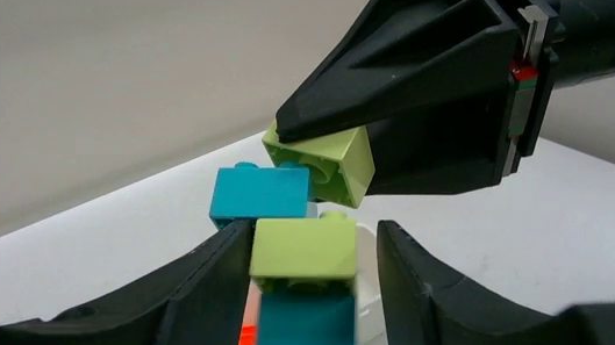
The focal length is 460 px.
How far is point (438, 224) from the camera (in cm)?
55.9
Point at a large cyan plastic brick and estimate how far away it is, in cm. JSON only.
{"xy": [307, 330], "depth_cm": 13.4}
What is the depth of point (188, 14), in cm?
66.3
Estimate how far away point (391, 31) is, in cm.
17.0
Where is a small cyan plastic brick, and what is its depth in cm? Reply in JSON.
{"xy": [260, 194], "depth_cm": 14.9}
